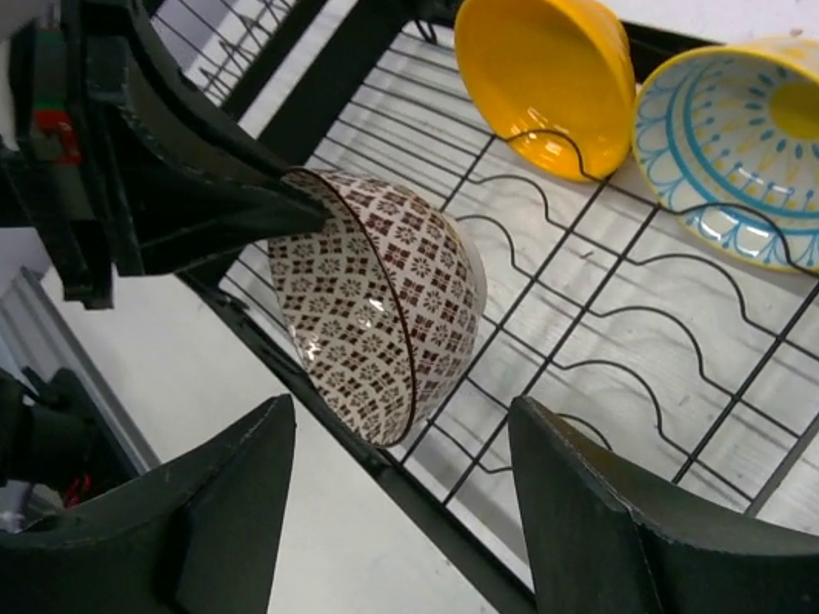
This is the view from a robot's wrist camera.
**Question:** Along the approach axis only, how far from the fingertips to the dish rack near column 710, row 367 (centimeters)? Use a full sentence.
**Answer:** The gripper's remaining advance to be level with the dish rack is 10.9 cm.

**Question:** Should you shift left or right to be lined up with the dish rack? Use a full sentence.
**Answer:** To line up with the dish rack, the gripper must shift right.

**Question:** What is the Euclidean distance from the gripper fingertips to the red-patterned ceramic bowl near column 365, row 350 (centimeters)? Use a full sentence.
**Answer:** The red-patterned ceramic bowl sits 13.6 cm from the gripper's fingertips.

